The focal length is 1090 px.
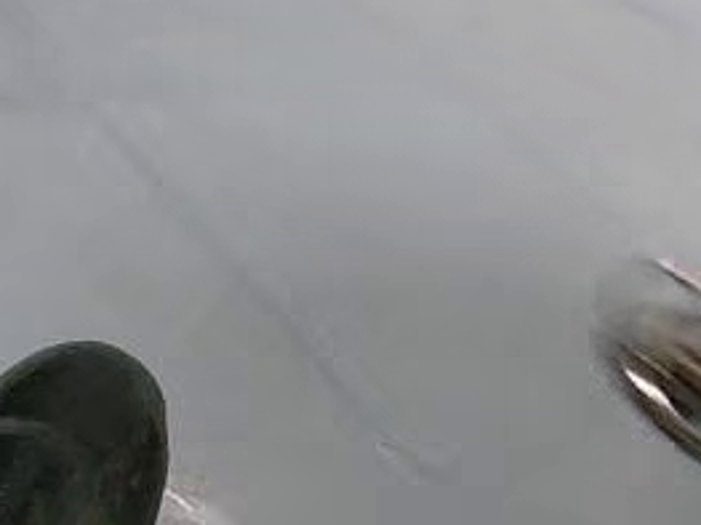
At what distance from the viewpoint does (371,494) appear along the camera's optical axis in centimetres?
14.4

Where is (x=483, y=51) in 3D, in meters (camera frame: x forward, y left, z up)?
(0.320, -0.040, 0.062)

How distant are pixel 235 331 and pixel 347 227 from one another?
45mm

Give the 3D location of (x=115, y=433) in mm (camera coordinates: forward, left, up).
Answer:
(90, 19, -14)

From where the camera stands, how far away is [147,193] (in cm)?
18.6

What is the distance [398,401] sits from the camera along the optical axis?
0.163m

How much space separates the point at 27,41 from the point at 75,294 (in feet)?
0.267

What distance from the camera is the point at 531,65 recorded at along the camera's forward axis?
326 mm

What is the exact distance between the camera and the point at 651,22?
42.6 cm

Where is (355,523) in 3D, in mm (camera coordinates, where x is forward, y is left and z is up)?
(138, -1, -34)

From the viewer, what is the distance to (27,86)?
0.662 ft

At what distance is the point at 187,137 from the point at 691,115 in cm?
19.9

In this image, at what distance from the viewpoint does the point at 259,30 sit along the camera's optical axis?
0.882 ft

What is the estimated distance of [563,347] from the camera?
0.631 feet

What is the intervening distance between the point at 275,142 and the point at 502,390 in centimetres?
7.5

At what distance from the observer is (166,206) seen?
0.605 ft

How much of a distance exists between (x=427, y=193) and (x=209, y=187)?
0.169 ft

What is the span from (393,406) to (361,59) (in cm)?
13.7

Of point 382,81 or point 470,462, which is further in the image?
point 382,81
